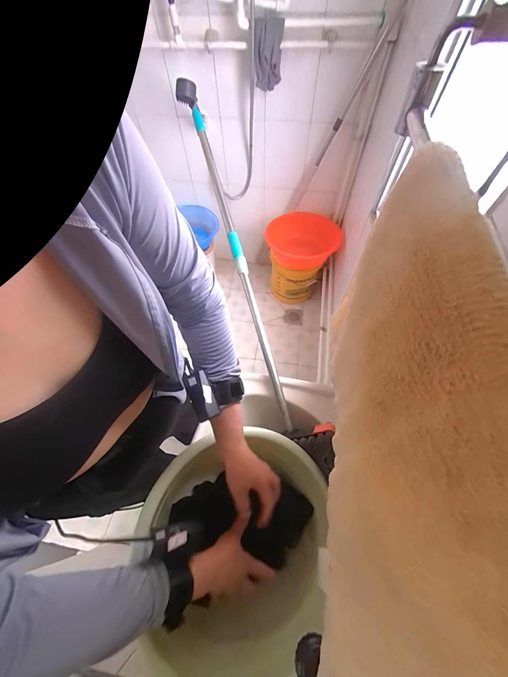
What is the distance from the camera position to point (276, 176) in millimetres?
1291

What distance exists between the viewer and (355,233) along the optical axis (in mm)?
1443

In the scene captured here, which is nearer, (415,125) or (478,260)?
(478,260)

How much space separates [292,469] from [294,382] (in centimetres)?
18.6

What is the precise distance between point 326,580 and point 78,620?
232 millimetres

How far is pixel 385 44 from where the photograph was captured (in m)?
0.749

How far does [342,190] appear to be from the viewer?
4.099 feet

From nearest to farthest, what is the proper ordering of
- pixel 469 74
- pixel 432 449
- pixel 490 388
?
pixel 490 388 < pixel 432 449 < pixel 469 74

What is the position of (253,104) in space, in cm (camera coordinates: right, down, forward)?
(-0.2, -91.9, 103.5)

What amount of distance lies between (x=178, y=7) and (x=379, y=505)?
1378 mm

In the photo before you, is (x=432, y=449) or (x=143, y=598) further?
(x=143, y=598)

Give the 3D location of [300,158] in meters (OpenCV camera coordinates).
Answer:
(0.204, -0.799, 1.168)

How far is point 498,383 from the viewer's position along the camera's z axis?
9.9 cm

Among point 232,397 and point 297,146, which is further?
point 297,146

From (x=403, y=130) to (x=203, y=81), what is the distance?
1179mm

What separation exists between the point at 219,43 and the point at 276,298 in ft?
3.642

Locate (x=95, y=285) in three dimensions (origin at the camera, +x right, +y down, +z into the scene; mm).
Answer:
(-124, -42, 206)

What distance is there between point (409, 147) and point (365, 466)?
63.0cm

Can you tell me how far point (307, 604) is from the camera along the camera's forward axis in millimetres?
436

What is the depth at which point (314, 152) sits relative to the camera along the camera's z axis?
1.112 metres

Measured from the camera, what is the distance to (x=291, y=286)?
4.938ft

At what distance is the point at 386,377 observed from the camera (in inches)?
7.01

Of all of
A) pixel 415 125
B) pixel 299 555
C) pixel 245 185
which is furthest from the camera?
pixel 245 185
